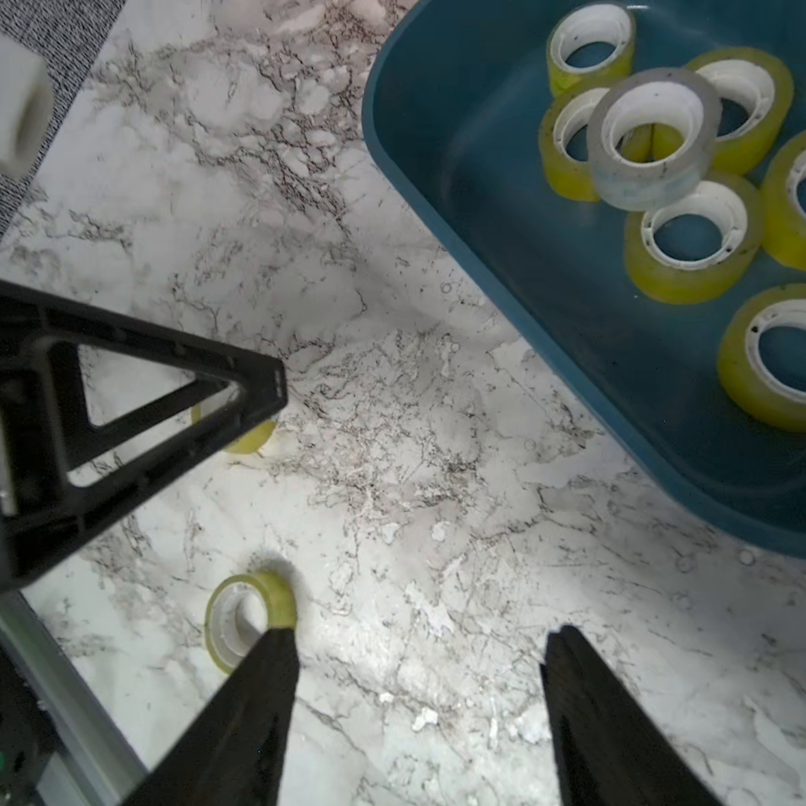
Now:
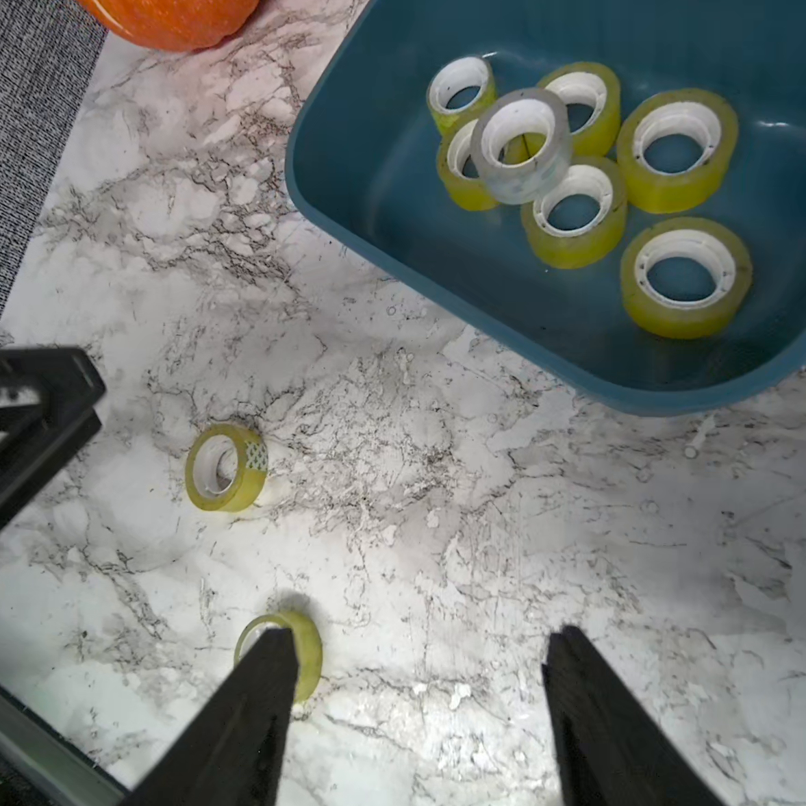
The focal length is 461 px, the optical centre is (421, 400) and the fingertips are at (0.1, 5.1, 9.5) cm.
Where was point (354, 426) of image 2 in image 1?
[377, 404]
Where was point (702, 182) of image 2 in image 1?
out of view
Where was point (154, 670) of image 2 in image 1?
[130, 584]
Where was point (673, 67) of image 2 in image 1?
out of view
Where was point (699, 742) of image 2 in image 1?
out of view
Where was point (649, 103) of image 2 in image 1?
out of view
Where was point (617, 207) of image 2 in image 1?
[746, 250]
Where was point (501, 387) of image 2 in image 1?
[548, 413]
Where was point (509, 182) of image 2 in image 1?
[624, 183]
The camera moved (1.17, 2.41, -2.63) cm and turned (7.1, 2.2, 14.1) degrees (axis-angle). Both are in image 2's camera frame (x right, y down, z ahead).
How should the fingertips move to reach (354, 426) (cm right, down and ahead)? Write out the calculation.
In image 1: (377, 404)
Lens distortion: small
Without the rotation = (377, 404) rotated by (-7.1, -2.2, -14.1) degrees = (368, 474)
Shift in y = 474 − 426 = 48 px
Pixels from centre = 474 − 400 = 74 px
Depth = (focal length × move down − pixels from centre × move ahead) ÷ shift = (461 × 2.41 − 74 × (-2.63)) ÷ 48 = (1111.01 − (-194.62)) ÷ 48 = 1305.63 ÷ 48 = 27.2 cm
Right of the camera = (x − centre x) × depth ÷ focal length = (354 − 421) × 27.2 ÷ 461 = -4.0 cm
Down from the camera = (y − centre y) × depth ÷ focal length = (426 − 400) × 27.2 ÷ 461 = 1.5 cm
From the fingertips = (right, down, depth) − fingertips = (-4.0, 1.5, 27.2) − (0.1, 5.1, 9.5) = (-4.1, -3.6, 17.7) cm
Between the fingers? no
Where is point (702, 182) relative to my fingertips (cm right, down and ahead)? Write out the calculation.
In image 1: out of view, so can't triangulate
Estimated depth ≈ 20.2 cm
Right of the camera ≈ 12.4 cm
Down from the camera ≈ -8.9 cm
From the fingertips = (right, down, depth) − fingertips = (12.4, -8.9, 20.2) − (0.1, 5.1, 9.5) = (12.3, -14.0, 10.7) cm
Between the fingers? no
